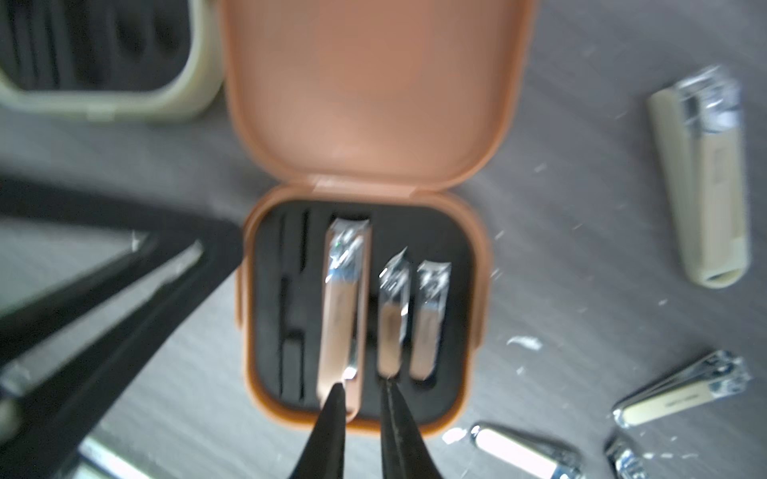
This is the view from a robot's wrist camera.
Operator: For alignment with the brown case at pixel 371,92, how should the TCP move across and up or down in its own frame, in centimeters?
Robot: 0.2 cm to the left; 8.9 cm up.
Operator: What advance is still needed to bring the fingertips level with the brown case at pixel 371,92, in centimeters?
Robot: 4.8 cm.
